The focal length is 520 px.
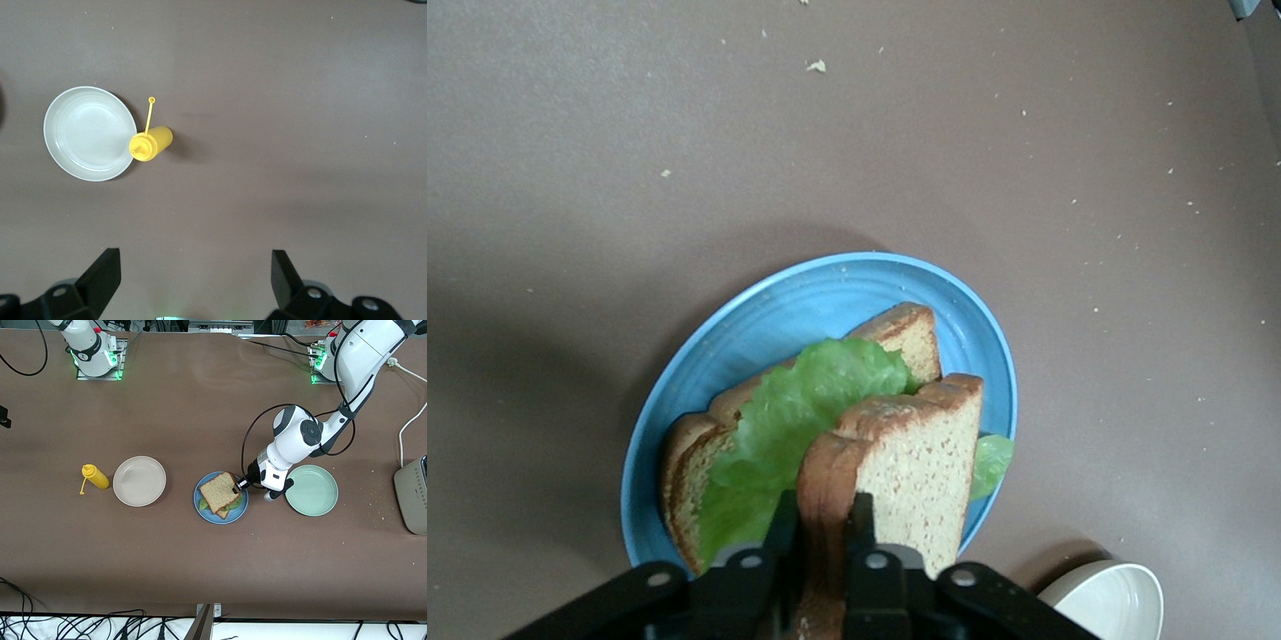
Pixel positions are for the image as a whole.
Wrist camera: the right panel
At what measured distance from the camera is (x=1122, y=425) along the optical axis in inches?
15.23

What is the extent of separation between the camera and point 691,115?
19.5 cm

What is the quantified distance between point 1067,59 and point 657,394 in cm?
26.5

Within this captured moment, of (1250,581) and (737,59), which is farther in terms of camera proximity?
(1250,581)

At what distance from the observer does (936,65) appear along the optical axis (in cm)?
23.8

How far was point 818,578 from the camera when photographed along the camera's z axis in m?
0.146

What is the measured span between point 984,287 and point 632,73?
0.195m

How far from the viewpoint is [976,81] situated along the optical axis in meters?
0.251

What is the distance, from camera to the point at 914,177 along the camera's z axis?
0.248 meters

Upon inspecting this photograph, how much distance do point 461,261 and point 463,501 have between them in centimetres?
9.1

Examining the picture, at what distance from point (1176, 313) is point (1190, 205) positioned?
81mm

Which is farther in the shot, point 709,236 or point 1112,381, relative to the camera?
point 1112,381

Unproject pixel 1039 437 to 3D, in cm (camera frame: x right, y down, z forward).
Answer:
(12.1, 7.5, 34.4)

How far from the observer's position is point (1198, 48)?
32.2cm

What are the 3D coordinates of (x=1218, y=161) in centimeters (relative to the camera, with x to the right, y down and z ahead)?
(25.3, -11.6, 36.1)

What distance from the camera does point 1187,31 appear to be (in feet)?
1.028

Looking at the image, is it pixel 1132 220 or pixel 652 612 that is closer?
pixel 652 612
